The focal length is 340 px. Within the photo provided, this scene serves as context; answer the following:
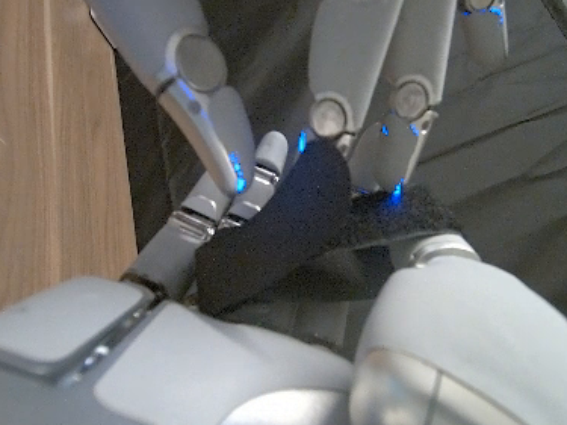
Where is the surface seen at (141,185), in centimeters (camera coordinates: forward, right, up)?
(63.2, -25.5, 4.2)

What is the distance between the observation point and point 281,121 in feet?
2.070

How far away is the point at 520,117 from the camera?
568mm

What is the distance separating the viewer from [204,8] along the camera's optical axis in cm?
75.7

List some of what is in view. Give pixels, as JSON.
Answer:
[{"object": "velcro strap", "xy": [274, 236]}]

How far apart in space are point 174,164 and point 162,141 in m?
0.055

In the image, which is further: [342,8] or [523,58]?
[523,58]

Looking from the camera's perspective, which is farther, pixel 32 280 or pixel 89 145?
pixel 89 145

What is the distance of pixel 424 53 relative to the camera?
0.097m

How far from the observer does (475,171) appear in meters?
0.546

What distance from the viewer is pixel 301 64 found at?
2.177 feet

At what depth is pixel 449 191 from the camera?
1.774ft

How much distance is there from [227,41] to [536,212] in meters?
0.630

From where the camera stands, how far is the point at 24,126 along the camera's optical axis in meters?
0.428

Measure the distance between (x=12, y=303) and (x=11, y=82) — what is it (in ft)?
0.827

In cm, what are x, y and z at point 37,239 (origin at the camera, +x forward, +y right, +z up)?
(38.3, -26.8, -2.9)

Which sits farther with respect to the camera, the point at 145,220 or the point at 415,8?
the point at 145,220

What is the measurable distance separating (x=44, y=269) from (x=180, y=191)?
10.34 inches
